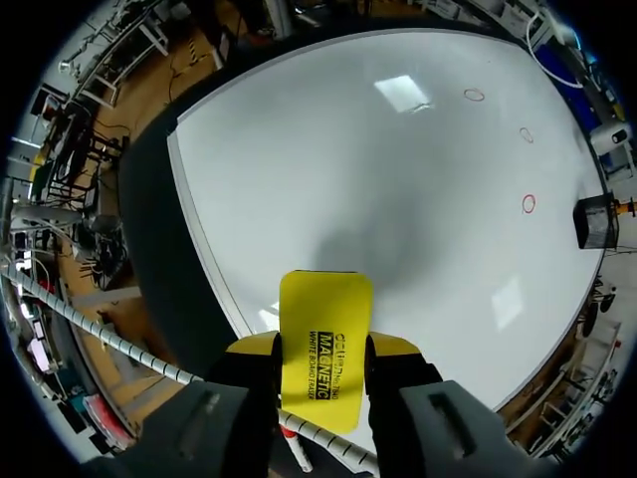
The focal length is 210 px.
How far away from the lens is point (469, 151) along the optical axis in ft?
0.556

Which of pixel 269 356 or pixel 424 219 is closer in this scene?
pixel 269 356

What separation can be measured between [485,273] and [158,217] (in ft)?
1.207

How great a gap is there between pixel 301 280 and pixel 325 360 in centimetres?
4.3

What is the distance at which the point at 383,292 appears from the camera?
173 millimetres

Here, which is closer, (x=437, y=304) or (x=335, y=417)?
(x=335, y=417)

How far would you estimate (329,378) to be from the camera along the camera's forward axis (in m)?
0.091

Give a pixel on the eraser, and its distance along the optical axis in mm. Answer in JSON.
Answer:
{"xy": [324, 344], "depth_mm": 94}

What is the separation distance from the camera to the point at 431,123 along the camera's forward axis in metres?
0.173

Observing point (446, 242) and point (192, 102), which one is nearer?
point (446, 242)

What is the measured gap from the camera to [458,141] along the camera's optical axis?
171mm

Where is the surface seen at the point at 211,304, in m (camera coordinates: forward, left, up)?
(0.185, 0.113, -0.061)

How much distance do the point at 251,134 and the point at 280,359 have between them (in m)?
0.201

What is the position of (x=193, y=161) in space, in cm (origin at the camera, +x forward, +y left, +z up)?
(19.0, 14.6, 9.2)

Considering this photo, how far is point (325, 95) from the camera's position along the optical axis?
0.182m

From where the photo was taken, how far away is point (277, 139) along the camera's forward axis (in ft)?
0.602

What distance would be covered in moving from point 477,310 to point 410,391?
17.4 centimetres

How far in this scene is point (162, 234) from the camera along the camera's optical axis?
7.54 inches
